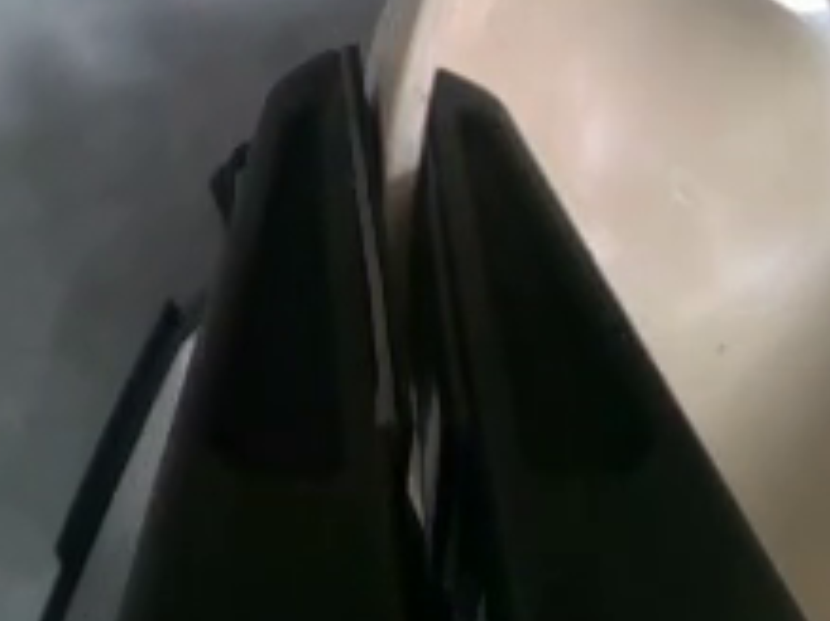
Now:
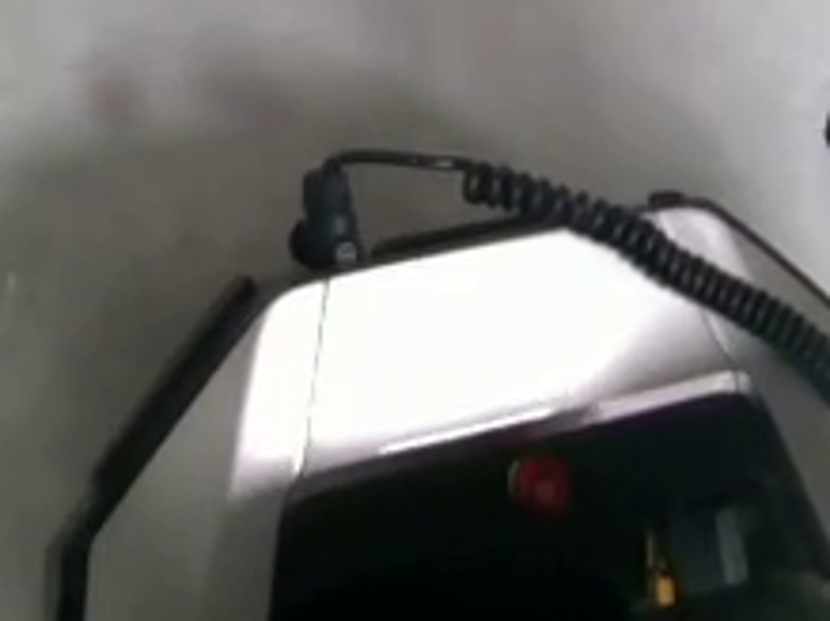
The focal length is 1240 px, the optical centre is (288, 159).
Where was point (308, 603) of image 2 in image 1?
out of view
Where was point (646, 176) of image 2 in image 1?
hidden
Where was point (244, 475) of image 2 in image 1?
out of view
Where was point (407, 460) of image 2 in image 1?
out of view
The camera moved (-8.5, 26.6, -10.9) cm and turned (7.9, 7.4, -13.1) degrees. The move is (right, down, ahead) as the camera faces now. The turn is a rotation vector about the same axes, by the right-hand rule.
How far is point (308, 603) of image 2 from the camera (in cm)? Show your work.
Match in image 1: out of view, so can't triangulate
Depth by eye ~ 55.6 cm
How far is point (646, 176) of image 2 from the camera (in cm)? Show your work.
Match in image 1: hidden, so can't triangulate
Depth by eye ~ 88.5 cm
